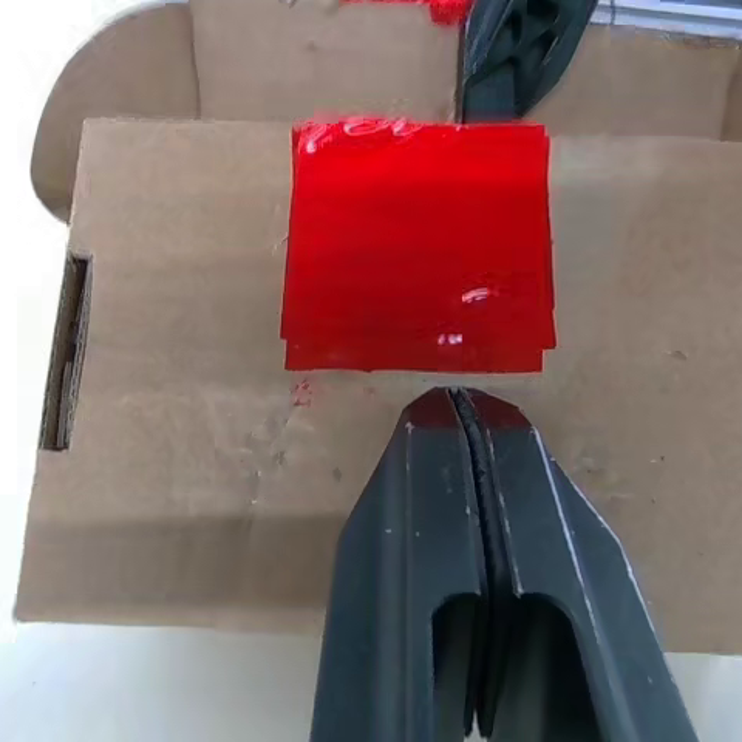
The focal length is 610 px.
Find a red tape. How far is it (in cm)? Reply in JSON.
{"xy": [421, 271], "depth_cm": 10.4}
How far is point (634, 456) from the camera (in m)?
0.10
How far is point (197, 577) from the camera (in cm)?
9.3
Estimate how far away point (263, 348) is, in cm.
10.2
